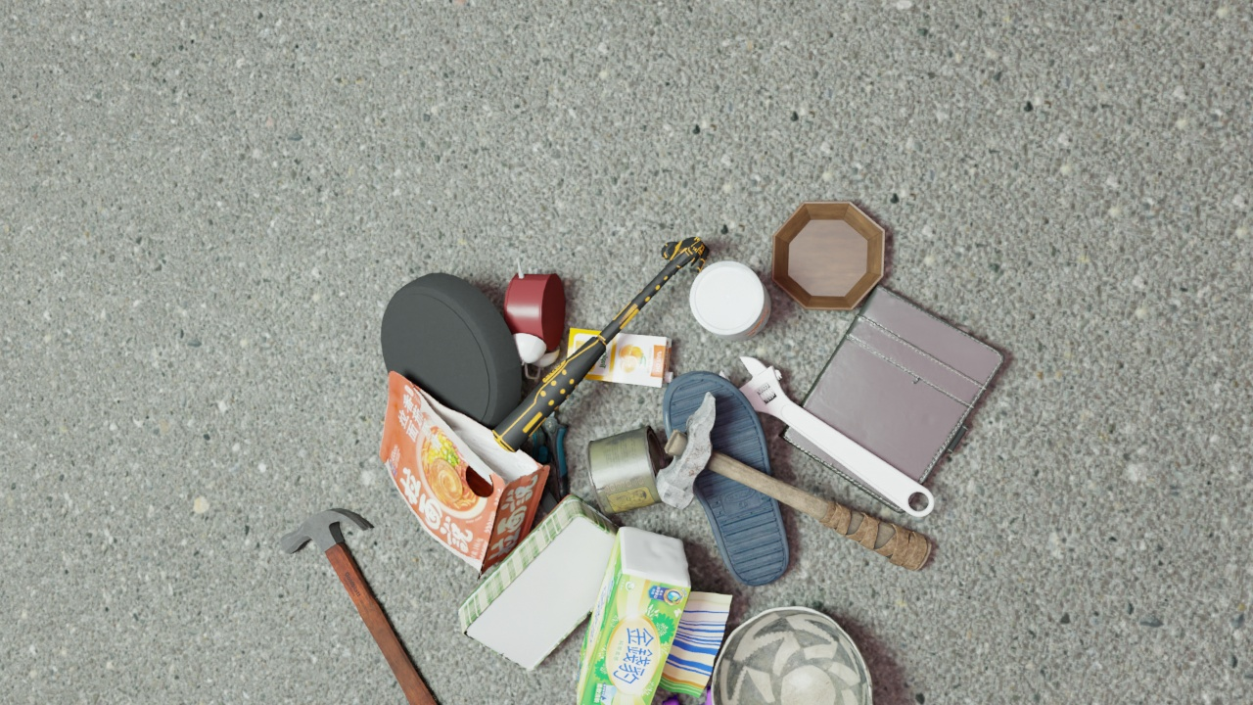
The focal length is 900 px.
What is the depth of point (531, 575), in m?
1.020
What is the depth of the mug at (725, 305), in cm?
100.6
